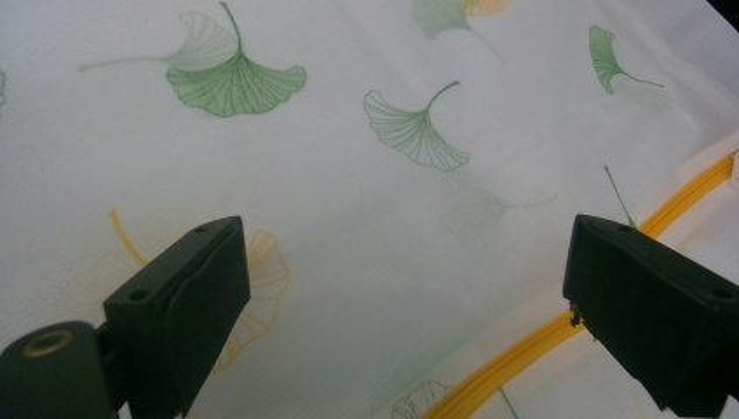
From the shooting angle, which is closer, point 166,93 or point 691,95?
point 166,93

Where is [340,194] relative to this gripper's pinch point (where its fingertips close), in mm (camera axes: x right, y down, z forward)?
(-21, -14, 37)

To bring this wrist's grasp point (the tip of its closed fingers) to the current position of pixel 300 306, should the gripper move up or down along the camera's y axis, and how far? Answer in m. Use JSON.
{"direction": "down", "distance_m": 0.025}

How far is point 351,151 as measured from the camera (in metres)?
0.162

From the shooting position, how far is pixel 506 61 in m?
0.216

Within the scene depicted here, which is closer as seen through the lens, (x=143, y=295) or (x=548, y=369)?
(x=143, y=295)

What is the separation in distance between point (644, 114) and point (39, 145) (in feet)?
0.979

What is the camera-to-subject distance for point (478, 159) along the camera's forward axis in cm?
17.9

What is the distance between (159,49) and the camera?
15.5 centimetres

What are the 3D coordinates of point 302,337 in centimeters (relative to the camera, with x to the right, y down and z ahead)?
(-2.2, 4.2, 12.6)

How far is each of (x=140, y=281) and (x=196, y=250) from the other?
0.013 metres

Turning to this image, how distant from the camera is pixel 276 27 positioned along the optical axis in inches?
7.03

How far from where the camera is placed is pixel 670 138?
0.226 m

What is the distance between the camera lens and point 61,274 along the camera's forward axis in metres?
0.113

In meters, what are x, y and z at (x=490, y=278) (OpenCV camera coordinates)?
(0.050, 0.028, 0.155)

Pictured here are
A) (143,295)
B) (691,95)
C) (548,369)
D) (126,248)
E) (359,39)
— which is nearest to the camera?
(143,295)

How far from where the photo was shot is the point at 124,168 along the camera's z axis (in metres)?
0.132

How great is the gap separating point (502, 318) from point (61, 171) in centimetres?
16.7

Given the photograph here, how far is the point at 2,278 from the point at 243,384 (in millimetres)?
76

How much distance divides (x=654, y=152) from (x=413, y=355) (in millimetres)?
190

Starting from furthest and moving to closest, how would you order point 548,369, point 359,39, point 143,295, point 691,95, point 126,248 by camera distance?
point 691,95 > point 359,39 > point 548,369 > point 126,248 > point 143,295

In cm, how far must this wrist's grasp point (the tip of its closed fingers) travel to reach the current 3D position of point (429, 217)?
4.7

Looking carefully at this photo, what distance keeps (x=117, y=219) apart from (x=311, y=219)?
6.4cm

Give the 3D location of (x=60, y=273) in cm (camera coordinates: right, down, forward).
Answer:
(-9.4, 1.9, 11.4)

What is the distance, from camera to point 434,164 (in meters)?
0.171

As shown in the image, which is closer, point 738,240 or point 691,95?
point 738,240

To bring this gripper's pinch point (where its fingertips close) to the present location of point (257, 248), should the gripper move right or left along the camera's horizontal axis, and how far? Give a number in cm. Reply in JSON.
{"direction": "left", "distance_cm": 4.9}
